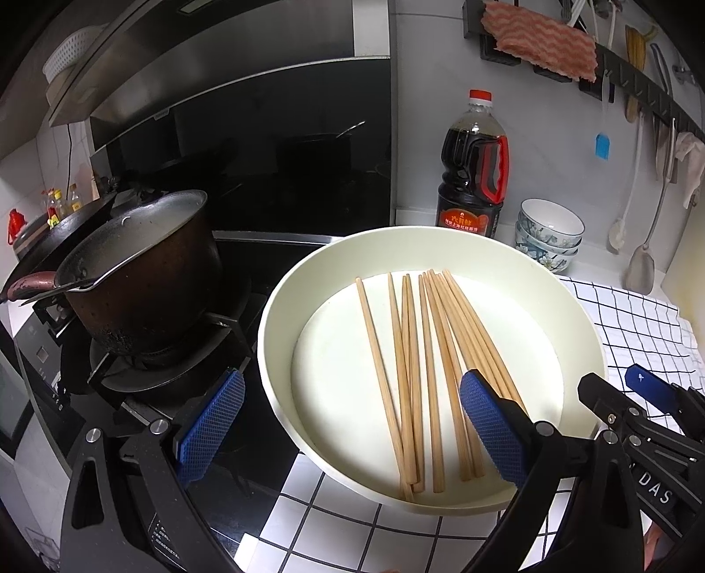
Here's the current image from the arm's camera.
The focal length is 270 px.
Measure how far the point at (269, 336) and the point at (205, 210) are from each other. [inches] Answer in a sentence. A straight line from the point at (269, 336) to the point at (205, 210) would be 5.3 inches long.
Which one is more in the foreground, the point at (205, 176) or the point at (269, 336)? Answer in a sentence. Of the point at (205, 176) and the point at (269, 336), the one in front from the camera's view is the point at (269, 336).
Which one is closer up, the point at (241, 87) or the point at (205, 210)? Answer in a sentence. Between the point at (241, 87) and the point at (205, 210), the lens is nearest to the point at (205, 210).
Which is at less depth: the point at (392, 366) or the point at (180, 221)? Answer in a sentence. Measured from the camera, the closer of the point at (392, 366) and the point at (180, 221) is the point at (392, 366).
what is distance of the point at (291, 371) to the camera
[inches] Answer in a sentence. The camera sees the point at (291, 371) at a depth of 8.7 inches.
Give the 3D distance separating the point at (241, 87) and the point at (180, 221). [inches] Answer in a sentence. Measured in 3D, the distance from the point at (241, 87) to the point at (180, 221) is 9.6 inches.
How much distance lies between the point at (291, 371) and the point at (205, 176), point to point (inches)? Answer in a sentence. The distance of the point at (291, 371) from the point at (205, 176) is about 16.7 inches.
